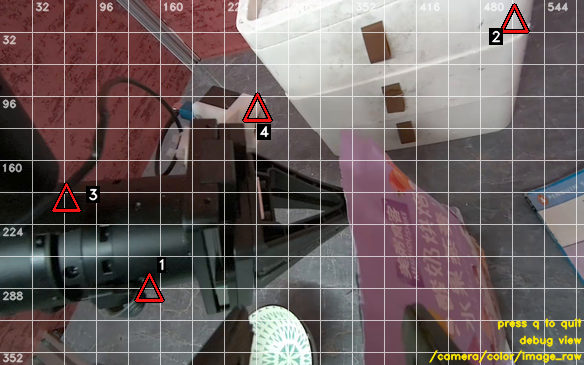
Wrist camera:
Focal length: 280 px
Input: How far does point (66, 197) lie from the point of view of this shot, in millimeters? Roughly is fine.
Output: Roughly 145 millimetres.
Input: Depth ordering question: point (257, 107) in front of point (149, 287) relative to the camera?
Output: Nope.
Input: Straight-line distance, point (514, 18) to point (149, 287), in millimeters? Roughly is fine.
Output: Roughly 330 millimetres.
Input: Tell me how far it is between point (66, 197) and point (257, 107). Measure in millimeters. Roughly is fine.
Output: Roughly 131 millimetres.
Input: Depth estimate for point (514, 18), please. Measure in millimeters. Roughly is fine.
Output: Roughly 216 millimetres.
